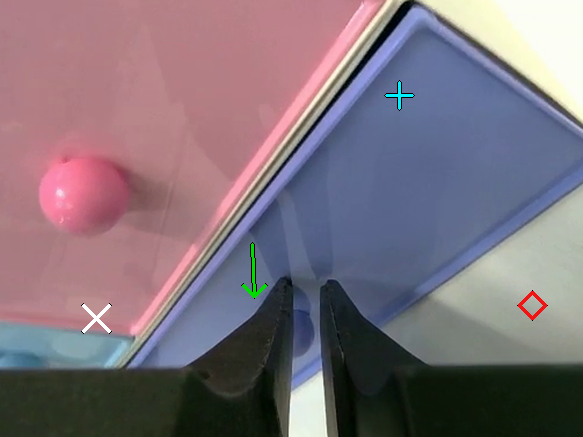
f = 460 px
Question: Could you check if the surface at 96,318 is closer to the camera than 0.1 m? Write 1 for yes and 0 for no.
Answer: 0

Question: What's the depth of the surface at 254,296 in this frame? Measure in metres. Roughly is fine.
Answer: 0.15 m

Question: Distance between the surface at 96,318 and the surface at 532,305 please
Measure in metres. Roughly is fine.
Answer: 0.14 m

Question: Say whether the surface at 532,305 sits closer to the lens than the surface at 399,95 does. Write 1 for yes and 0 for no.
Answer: 0

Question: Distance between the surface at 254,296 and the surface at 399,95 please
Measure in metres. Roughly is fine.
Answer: 0.08 m

